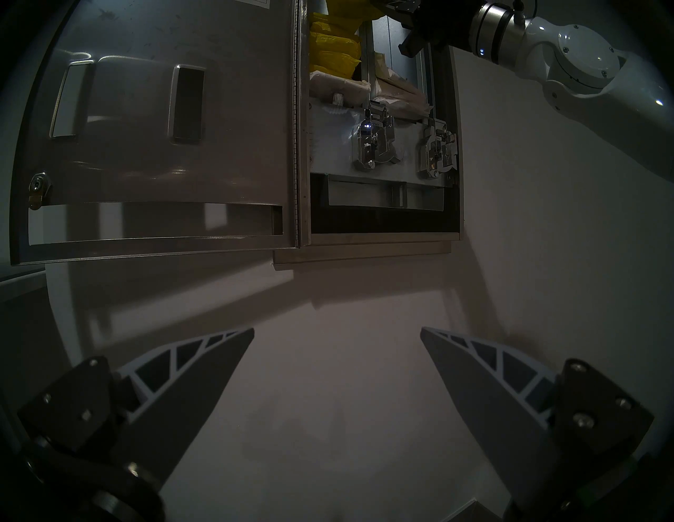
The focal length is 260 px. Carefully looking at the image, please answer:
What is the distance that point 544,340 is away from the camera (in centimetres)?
66.9

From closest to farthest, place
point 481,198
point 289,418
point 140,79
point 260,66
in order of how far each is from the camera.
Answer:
point 140,79 < point 260,66 < point 289,418 < point 481,198

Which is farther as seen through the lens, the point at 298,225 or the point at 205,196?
the point at 298,225

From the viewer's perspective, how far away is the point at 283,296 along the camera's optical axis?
0.356 metres

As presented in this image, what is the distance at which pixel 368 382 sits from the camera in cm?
43.3

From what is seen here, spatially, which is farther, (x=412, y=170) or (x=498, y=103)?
(x=498, y=103)

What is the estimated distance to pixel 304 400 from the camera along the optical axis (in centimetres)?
38.2

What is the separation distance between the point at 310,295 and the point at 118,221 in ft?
0.854

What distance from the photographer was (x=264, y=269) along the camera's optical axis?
34.1 centimetres

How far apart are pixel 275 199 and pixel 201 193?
84 mm

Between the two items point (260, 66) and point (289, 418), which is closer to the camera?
point (260, 66)

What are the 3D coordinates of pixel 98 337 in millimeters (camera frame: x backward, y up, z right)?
(-256, -90, -284)

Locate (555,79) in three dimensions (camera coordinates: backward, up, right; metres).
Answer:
(-0.212, 0.200, 0.239)

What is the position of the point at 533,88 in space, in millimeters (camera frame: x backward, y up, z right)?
(-557, 464, 526)

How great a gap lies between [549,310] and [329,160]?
0.754 metres

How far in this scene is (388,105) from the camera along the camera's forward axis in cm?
35.6

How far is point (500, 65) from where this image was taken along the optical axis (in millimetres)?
251

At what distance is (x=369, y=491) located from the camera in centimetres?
45.6

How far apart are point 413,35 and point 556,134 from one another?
0.606 m

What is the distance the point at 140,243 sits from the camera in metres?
0.228

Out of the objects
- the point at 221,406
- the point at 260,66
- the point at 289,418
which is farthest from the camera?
the point at 289,418

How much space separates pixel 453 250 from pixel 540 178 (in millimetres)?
369

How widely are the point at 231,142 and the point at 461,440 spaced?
779 millimetres
